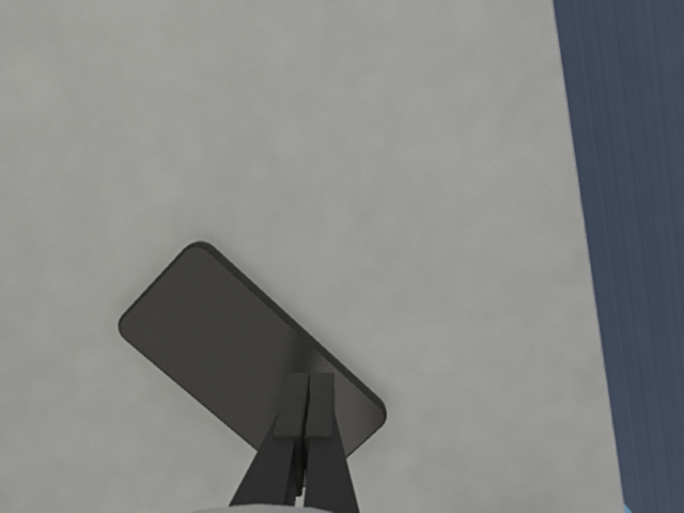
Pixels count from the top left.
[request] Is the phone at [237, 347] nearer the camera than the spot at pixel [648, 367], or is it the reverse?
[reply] The phone at [237, 347]
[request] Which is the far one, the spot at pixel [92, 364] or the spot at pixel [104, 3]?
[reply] The spot at pixel [92, 364]
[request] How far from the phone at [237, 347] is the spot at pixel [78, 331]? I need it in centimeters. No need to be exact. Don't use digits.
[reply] Nine centimetres
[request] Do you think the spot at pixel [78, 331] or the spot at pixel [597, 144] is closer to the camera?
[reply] The spot at pixel [78, 331]
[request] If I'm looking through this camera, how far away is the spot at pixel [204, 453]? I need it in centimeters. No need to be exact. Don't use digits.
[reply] Twenty-five centimetres
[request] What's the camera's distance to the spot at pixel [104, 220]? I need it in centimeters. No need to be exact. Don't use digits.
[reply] Twenty-three centimetres
